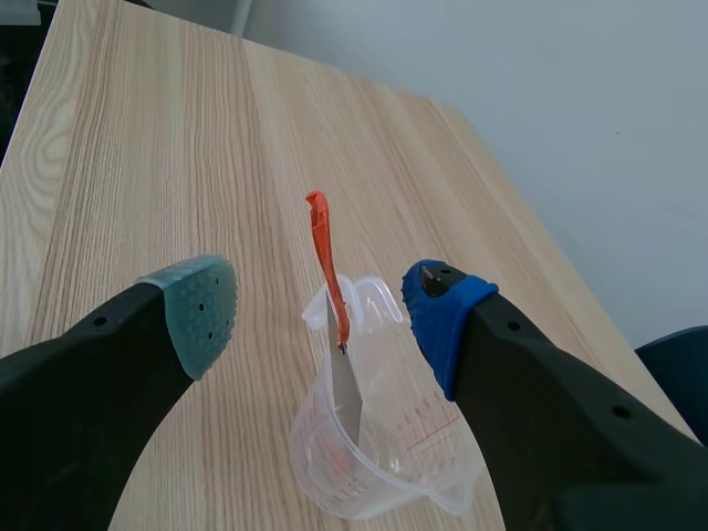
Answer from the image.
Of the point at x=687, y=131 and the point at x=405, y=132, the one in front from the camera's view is the point at x=405, y=132.
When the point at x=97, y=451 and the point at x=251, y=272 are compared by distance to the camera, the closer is the point at x=97, y=451.
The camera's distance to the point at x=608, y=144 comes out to 33.9in.
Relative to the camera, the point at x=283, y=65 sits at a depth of 23.5in.
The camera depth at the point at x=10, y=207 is 11.2in.
